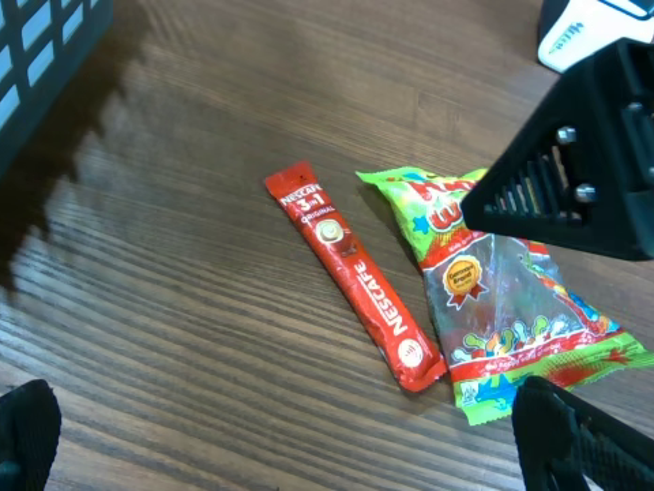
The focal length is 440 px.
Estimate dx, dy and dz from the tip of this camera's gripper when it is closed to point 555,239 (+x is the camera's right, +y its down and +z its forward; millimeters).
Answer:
(94, -36, 77)

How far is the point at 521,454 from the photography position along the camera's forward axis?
3.71 inches

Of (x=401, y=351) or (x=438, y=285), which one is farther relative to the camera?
(x=438, y=285)

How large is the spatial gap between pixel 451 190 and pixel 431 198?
17 millimetres

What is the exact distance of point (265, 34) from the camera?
1.191 feet

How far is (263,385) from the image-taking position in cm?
22.9

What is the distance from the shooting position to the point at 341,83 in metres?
0.36

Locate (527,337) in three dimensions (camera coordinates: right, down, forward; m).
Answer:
(0.112, 0.051, 0.256)

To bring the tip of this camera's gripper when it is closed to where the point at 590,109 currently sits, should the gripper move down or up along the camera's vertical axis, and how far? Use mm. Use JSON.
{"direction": "up", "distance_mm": 78}

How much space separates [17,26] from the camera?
0.18 meters

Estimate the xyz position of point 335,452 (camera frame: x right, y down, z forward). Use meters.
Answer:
(0.004, 0.105, 0.225)

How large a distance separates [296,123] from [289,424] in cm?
20.7

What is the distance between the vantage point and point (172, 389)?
213mm

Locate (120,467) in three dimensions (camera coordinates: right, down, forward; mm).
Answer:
(-93, 100, 190)

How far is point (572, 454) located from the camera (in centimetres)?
7.8

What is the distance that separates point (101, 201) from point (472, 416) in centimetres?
23.9

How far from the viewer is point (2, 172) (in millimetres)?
220

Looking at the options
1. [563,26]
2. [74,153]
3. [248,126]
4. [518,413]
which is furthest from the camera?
[563,26]

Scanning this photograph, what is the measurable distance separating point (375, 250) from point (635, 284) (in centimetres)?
21.7

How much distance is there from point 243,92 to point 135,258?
155 millimetres

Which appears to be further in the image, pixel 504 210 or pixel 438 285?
pixel 438 285

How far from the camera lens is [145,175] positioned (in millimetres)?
263

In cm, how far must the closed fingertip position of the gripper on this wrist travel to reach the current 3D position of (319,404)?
14.8

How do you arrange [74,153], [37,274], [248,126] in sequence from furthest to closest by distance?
[248,126]
[74,153]
[37,274]

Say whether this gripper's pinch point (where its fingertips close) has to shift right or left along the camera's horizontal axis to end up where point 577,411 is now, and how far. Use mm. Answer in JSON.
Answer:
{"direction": "right", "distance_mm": 53}

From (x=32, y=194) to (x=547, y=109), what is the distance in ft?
0.83

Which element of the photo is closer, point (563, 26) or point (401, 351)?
point (401, 351)
